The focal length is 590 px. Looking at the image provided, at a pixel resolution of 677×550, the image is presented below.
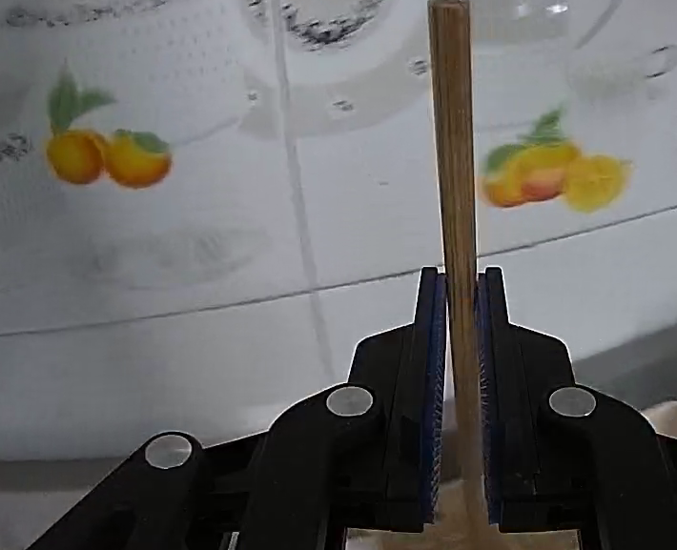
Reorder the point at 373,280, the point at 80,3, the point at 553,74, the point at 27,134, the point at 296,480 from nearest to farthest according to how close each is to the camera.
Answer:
the point at 296,480 → the point at 80,3 → the point at 27,134 → the point at 553,74 → the point at 373,280

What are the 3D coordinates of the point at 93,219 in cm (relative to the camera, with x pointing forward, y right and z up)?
(29.0, -12.9, 2.2)

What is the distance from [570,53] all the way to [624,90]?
0.150ft

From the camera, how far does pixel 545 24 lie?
272mm

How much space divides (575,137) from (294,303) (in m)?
0.188

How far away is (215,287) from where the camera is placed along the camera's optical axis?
32.2cm

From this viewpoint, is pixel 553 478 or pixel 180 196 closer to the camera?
pixel 553 478

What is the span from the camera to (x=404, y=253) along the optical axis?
0.330m

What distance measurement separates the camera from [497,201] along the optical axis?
32.3 centimetres

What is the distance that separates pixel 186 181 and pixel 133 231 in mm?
41

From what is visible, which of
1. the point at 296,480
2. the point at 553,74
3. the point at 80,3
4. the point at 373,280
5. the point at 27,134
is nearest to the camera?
the point at 296,480

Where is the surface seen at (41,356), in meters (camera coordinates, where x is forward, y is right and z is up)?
(0.329, -0.184, -0.059)

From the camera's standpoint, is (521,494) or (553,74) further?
(553,74)

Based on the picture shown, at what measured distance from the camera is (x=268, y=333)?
34.4 cm

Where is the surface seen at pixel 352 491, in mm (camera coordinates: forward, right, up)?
(71, 1, -27)

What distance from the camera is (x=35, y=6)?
23.0 cm

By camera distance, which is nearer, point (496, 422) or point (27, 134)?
point (496, 422)

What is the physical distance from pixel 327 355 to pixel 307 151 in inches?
5.15

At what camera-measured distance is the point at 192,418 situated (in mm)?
370

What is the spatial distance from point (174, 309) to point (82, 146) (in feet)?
0.338

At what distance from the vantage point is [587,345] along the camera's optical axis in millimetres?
401

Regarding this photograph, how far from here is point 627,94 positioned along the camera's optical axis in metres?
0.302

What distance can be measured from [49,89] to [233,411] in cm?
22.0
